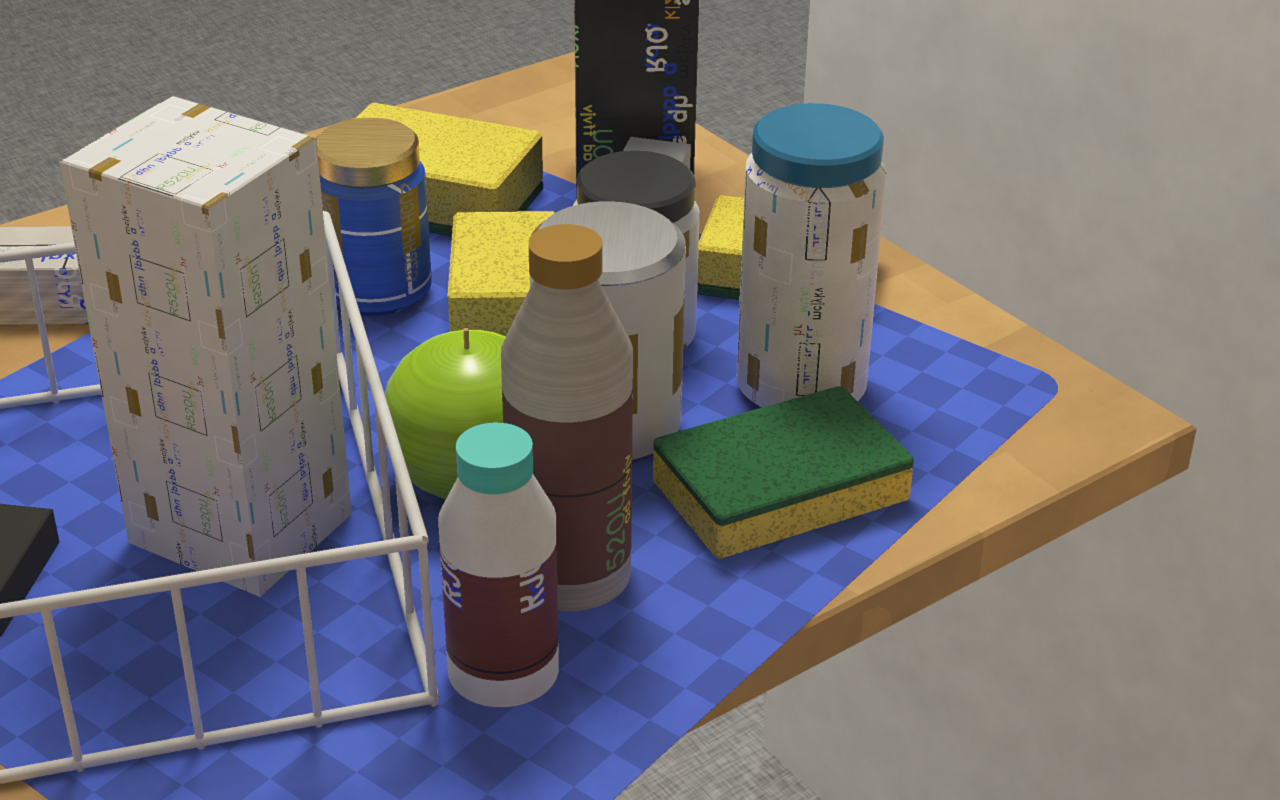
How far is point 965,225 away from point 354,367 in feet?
1.842

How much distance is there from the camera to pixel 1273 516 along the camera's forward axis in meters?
1.269

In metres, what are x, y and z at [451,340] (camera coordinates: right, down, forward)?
(-0.087, -0.028, 0.908)

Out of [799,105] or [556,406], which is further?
[799,105]

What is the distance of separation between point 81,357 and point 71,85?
2212 mm

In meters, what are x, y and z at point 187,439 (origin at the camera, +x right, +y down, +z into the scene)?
(-0.194, 0.017, 0.840)

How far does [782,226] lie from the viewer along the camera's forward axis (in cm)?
92.3

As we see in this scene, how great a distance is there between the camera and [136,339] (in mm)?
823

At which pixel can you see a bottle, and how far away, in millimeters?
(499, 571), 775 millimeters

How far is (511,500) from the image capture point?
768 mm

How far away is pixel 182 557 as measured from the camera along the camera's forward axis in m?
0.887

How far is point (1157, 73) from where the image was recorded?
48.10 inches

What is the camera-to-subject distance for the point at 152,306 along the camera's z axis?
0.806 meters

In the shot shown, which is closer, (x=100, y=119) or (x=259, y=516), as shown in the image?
(x=259, y=516)

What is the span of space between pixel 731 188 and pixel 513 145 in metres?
0.137

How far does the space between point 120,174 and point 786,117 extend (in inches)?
12.68

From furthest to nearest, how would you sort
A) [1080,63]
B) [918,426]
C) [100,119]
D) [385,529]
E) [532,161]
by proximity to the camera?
[100,119], [1080,63], [532,161], [918,426], [385,529]

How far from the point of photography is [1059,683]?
1509 millimetres
